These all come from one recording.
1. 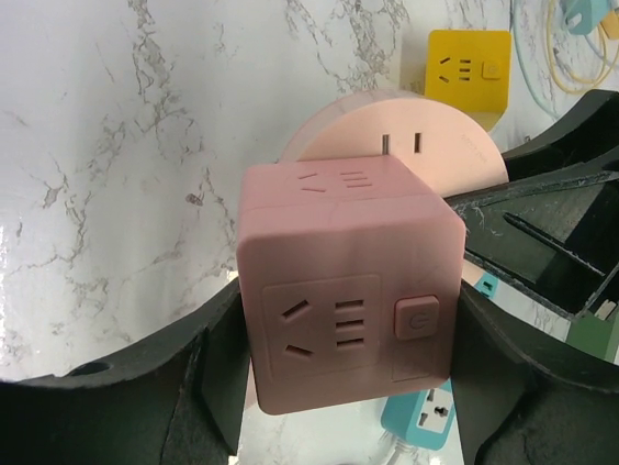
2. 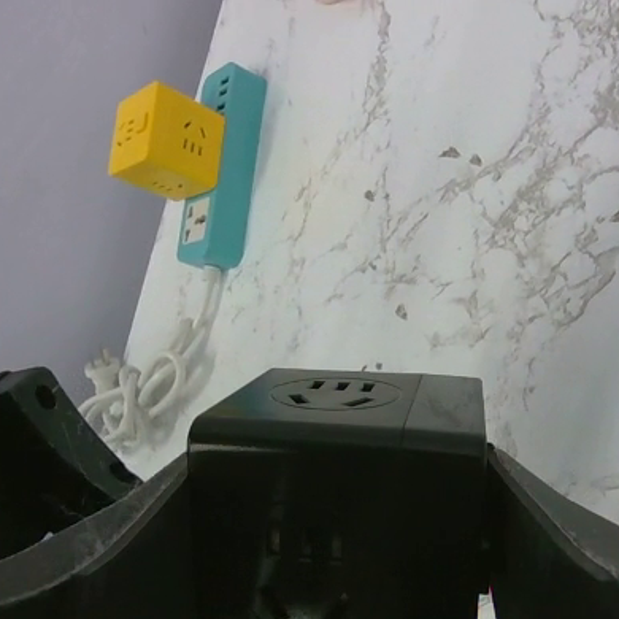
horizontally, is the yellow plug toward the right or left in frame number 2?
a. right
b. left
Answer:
b. left
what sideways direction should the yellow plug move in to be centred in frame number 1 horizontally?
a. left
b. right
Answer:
a. left
